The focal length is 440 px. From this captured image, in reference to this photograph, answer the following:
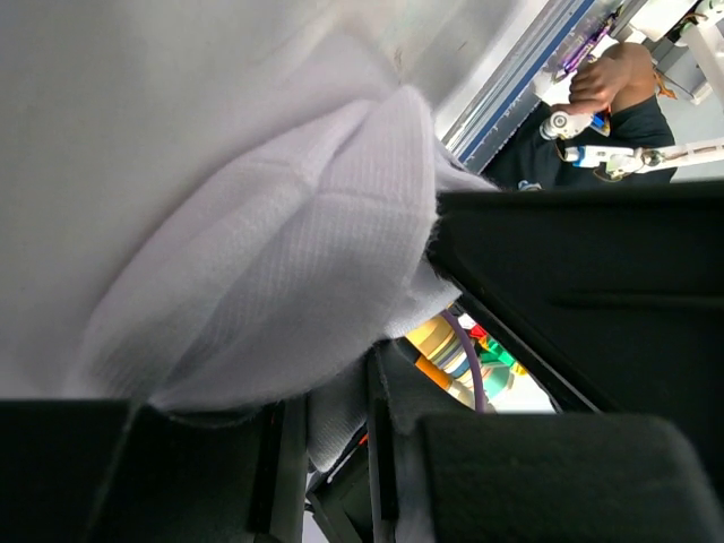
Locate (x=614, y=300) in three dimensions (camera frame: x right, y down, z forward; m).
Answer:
(0.056, 0.006, 0.097)

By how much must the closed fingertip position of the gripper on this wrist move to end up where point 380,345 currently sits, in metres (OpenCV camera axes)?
(0.011, 0.000, -0.036)

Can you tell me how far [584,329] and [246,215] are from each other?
77 millimetres

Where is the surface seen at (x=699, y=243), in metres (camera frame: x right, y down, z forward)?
(0.074, -0.007, 0.095)

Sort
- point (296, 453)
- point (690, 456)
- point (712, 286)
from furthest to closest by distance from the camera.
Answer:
1. point (296, 453)
2. point (712, 286)
3. point (690, 456)

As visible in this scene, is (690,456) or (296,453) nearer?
(690,456)

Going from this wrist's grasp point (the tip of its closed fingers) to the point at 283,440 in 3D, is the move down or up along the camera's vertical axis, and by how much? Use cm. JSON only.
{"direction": "down", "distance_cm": 1.9}

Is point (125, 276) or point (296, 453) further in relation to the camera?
point (296, 453)

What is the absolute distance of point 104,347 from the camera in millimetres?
67

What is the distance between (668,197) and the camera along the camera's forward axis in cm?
9.4

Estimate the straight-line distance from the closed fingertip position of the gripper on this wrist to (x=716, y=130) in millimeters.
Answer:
2465

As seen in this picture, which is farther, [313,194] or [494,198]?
[494,198]

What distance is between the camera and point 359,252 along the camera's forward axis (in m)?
0.079

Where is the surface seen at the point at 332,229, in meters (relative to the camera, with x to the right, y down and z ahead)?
(-0.005, -0.008, 0.077)

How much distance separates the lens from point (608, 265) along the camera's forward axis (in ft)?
0.321

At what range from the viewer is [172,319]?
0.067 meters

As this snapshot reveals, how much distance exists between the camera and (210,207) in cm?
6.7

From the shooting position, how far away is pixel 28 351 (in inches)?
2.24

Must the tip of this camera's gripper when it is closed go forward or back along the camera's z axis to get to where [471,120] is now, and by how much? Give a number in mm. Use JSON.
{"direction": "forward", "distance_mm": 71}

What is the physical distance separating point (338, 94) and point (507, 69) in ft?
0.509

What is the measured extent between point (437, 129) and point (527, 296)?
0.317ft

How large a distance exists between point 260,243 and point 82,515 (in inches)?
1.78

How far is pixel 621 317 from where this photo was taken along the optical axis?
97 mm

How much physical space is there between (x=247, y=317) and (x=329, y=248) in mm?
19

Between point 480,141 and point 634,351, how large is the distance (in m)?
0.200

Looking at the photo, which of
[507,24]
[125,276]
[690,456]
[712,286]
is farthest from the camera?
[507,24]

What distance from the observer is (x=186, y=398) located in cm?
7.4
